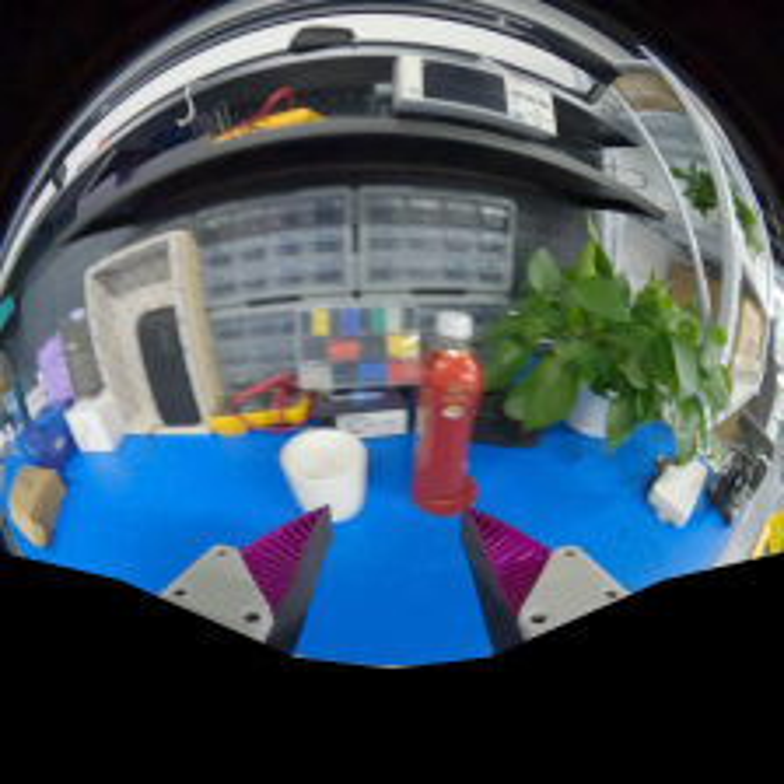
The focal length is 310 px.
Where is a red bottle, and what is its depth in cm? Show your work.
Position in the image: (449, 425)
Opposite edges: (423, 412), (475, 416)
Size in pixels = √((475 − 423)² + (416 − 412)²) = 52 px
Physical size ≈ 5.1 cm
Distance from the camera = focal length × physical size ÷ size in pixels = 310 × 5.1 ÷ 52 = 30.4 cm
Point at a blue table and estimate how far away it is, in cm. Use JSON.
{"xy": [176, 526], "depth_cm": 28.7}
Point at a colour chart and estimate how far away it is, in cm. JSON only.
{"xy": [358, 351], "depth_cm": 48.2}
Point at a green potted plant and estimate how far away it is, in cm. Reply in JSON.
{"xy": [617, 344], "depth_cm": 32.6}
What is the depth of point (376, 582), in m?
0.26
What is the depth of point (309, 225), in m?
0.42
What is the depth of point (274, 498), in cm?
35.5
